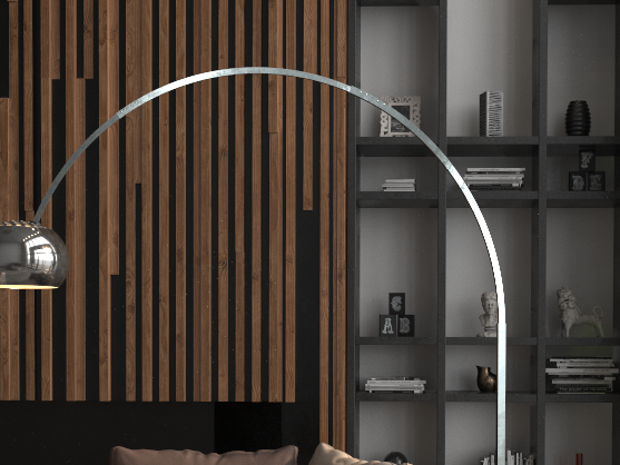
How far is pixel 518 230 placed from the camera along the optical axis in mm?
5263

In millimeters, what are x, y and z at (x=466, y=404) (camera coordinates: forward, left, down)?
(5193, -852, 932)

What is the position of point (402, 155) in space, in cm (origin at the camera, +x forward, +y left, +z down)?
(534, -50, -41)

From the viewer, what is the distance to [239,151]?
4.98m

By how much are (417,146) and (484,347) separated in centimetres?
114

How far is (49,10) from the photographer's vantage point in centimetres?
516

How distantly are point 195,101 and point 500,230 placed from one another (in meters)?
1.73

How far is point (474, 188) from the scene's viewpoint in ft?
16.6

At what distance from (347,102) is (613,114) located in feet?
4.77

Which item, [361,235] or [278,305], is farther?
[361,235]

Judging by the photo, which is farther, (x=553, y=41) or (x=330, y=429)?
(x=553, y=41)

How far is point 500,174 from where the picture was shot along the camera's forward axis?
5056 millimetres

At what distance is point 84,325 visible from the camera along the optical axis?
498cm

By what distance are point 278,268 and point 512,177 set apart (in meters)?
1.29

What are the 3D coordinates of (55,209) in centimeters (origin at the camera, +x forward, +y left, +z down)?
(508, 127, -10)

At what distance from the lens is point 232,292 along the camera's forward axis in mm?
4925

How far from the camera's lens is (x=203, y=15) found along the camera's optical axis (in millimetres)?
5059

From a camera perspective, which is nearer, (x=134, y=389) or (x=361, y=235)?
(x=134, y=389)

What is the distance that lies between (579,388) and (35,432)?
2968 millimetres

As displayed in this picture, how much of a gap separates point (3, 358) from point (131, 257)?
2.70 feet

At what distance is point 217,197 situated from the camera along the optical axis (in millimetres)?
4984
